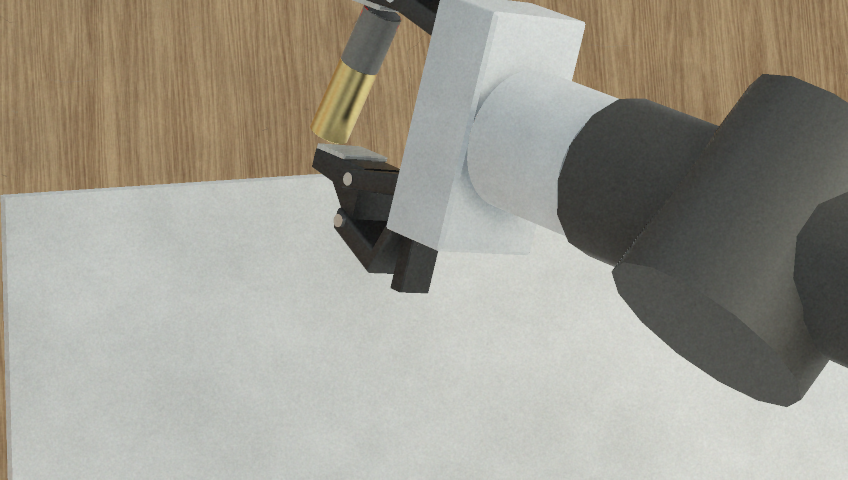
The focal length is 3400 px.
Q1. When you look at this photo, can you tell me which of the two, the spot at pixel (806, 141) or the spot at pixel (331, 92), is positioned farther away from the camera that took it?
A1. spot at pixel (331, 92)

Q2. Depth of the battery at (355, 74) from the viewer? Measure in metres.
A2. 1.187

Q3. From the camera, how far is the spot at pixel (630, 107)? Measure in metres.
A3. 1.087

